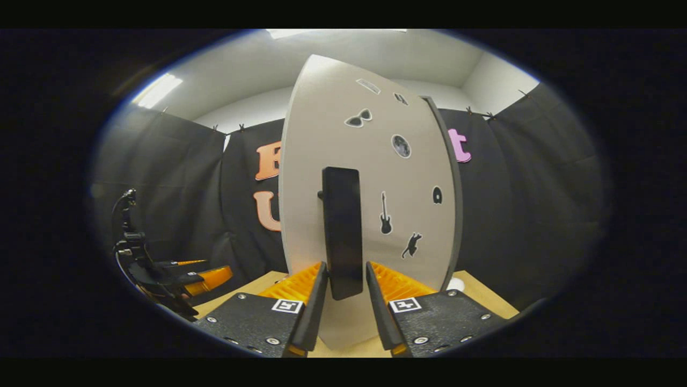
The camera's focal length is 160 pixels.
At what distance from the camera does the spot at (319, 254) appear? Use a full sentence.
Answer:
Relative to the camera, the spot at (319, 254) sits at a depth of 5.8 inches.
At what distance from the camera does the spot at (303, 201) appear? Use a full sentence.
Answer:
Relative to the camera, the spot at (303, 201) sits at a depth of 5.5 inches.
At what distance from the camera does the spot at (316, 301) appear? Use a full sentence.
Answer:
Relative to the camera, the spot at (316, 301) sits at a depth of 3.1 inches.
At what distance from the camera does the spot at (272, 195) appear? Use a full sentence.
Answer:
Relative to the camera, the spot at (272, 195) sits at a depth of 34.3 inches.
At what distance from the camera does the spot at (322, 142) appear? Use a full sentence.
Answer:
Relative to the camera, the spot at (322, 142) sits at a depth of 6.0 inches.
At what distance from the camera does the spot at (298, 176) appear? Use a full sentence.
Answer:
Relative to the camera, the spot at (298, 176) sits at a depth of 5.5 inches.
Taking depth into account, what's the distance between the spot at (298, 176) and the spot at (316, 301)? Reply in plain English.
Answer:
Straight-line distance, the spot at (298, 176) to the spot at (316, 301): 4.5 inches.
